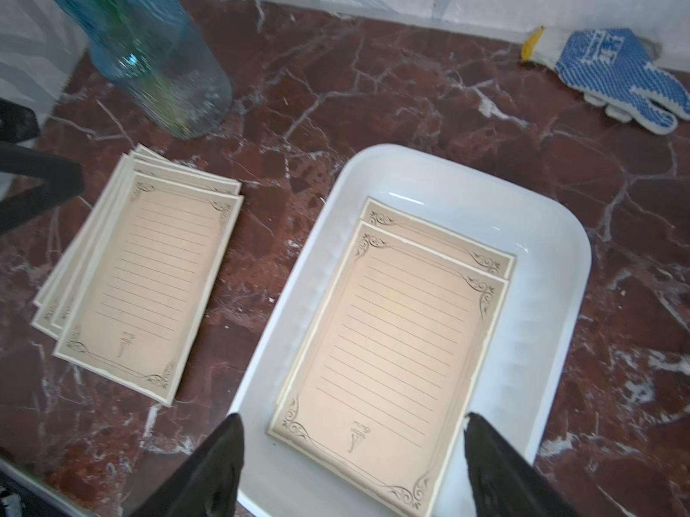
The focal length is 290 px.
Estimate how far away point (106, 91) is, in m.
0.476
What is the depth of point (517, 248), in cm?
33.1
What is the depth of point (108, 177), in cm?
43.8
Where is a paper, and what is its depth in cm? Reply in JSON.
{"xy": [377, 390], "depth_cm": 32.4}
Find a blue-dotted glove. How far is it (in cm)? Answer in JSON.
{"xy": [599, 60], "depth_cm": 35.4}
